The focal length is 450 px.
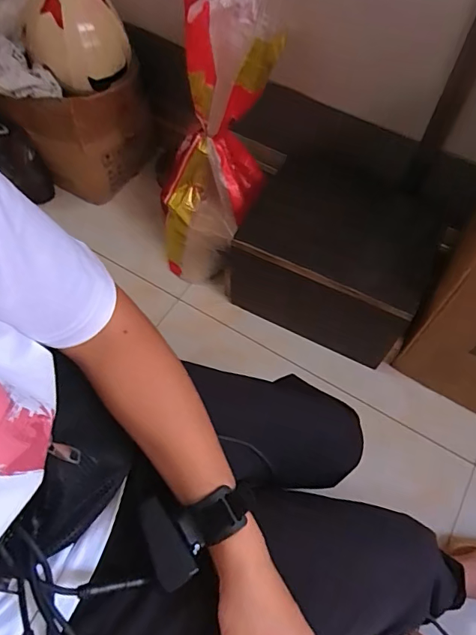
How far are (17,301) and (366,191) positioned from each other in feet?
3.278

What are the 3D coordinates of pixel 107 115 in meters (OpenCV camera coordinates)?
(-0.331, -0.513, 1.156)

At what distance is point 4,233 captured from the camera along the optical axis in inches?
10.80

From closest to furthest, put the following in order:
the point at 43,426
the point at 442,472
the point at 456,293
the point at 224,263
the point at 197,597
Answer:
the point at 43,426
the point at 197,597
the point at 456,293
the point at 442,472
the point at 224,263

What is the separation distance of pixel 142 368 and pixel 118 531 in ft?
0.453

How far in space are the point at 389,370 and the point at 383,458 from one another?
21.1 cm

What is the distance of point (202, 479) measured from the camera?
372 mm

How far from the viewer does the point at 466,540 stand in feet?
2.914

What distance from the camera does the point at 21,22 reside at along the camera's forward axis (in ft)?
3.517

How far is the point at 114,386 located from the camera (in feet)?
1.247

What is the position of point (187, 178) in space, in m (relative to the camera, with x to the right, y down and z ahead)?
(-0.120, -0.334, 1.088)

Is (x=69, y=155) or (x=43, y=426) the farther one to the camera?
(x=69, y=155)

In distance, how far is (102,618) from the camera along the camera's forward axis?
344 mm

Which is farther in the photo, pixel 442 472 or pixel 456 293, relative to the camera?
pixel 442 472

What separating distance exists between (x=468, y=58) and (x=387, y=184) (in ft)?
0.945

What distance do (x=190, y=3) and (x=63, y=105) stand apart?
0.472m

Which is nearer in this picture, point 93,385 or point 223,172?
point 93,385

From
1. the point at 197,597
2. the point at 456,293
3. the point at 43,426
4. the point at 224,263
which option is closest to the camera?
the point at 43,426

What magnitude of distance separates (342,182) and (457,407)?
616 mm

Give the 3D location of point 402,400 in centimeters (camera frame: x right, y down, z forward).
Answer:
(38.5, 19.4, 105.3)

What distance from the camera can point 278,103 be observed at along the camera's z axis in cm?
111.2

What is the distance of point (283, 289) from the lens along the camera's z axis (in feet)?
3.562

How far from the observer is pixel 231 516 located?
36.2 cm
